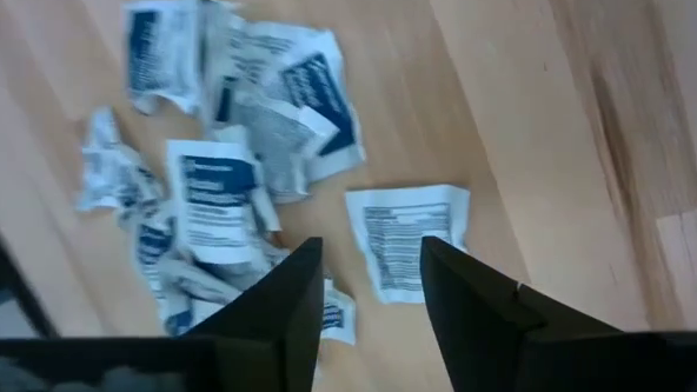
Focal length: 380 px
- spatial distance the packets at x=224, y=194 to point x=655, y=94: 0.148 meters
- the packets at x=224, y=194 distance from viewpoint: 0.145 meters
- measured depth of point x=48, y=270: 0.227 meters
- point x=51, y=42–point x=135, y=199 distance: 0.084 meters
